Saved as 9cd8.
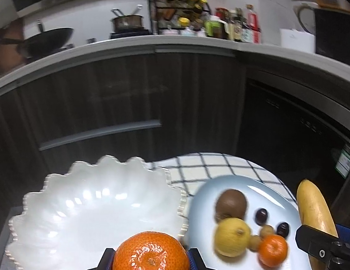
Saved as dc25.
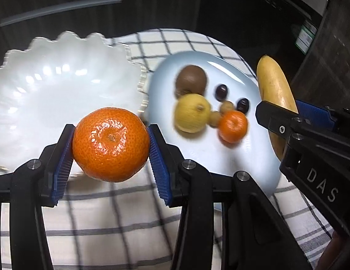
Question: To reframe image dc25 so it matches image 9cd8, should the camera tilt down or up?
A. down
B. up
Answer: B

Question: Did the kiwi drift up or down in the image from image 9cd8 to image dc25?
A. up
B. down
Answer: A

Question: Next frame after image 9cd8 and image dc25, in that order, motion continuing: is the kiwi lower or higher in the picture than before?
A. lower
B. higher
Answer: B

